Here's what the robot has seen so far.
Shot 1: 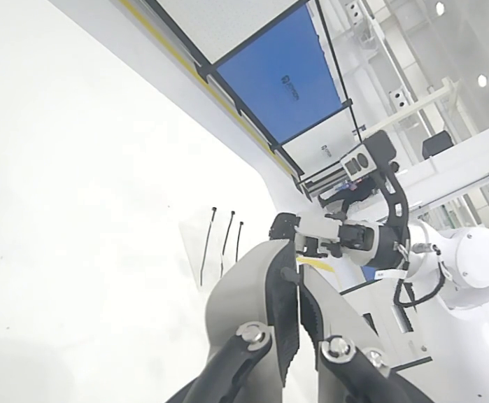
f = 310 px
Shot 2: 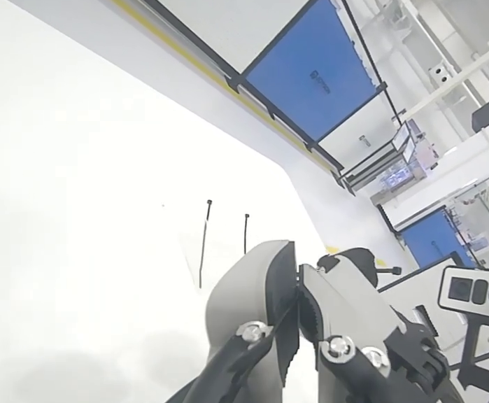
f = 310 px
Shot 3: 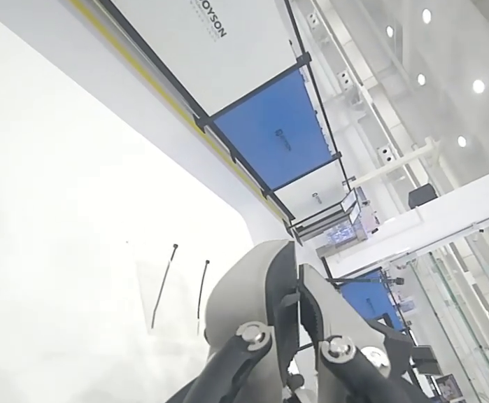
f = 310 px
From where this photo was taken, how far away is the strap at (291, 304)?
Approx. 11.2 cm.
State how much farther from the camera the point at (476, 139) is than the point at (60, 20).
Approx. 165.9 cm.
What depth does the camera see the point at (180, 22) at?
Approx. 202.9 cm.
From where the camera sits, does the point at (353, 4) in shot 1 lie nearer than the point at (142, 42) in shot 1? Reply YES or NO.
NO.
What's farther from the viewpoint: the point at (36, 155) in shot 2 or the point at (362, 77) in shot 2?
The point at (362, 77) in shot 2.
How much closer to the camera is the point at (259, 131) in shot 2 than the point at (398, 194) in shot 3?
145.9 cm.
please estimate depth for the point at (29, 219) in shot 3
Approx. 28.5 cm.
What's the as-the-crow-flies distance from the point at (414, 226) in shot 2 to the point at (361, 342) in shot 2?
Approx. 366.8 cm.
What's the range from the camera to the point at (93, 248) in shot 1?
Approx. 27.6 cm.
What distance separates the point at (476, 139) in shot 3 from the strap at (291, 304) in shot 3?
Approx. 430.8 cm.
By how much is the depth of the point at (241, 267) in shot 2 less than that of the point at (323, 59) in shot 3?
466.7 cm.
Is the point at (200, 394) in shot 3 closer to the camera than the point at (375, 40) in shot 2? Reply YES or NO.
YES.
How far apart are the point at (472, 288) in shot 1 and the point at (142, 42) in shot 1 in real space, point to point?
Approx. 211.2 cm.
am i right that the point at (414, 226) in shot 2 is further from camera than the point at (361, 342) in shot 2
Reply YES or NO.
YES.
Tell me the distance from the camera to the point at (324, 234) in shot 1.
Approx. 32.0 cm.
